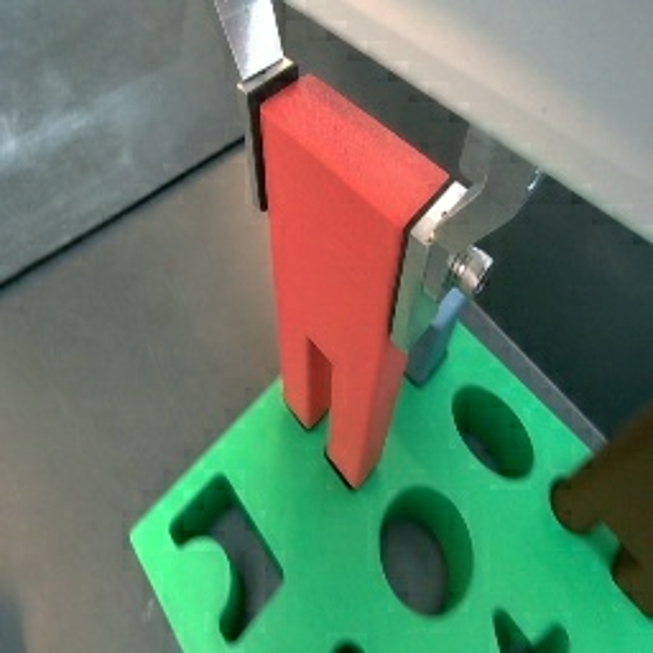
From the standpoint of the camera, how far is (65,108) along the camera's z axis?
0.375 metres

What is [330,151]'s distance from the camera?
4.66 inches

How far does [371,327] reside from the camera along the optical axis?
138 millimetres

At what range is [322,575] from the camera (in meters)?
0.215

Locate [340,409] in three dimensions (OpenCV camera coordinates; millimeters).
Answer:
(10, 29, 189)

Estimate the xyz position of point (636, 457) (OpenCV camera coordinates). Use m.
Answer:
(0.140, 0.043, 0.174)

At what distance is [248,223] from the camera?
1.304ft

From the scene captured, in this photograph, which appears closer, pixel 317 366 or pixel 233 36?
pixel 233 36

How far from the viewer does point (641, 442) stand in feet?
0.556

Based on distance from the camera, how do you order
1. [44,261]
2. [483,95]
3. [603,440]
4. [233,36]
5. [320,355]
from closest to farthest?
[483,95], [233,36], [320,355], [603,440], [44,261]

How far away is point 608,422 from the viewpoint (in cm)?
29.8

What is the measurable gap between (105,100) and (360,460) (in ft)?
1.215

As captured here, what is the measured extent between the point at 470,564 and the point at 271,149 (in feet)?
0.648

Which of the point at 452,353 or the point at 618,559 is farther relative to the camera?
the point at 452,353

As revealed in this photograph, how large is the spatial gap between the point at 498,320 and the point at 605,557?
0.524 feet

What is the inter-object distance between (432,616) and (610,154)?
0.805 feet

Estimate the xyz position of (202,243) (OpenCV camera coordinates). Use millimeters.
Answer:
(-113, -60, 386)

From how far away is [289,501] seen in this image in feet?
0.763

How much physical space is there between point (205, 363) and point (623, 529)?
28.4cm

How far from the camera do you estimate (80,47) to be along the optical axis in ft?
1.245

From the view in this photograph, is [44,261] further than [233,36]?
Yes

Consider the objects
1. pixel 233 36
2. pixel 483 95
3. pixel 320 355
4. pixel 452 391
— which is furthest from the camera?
pixel 452 391

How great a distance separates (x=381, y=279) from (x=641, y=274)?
0.782 feet
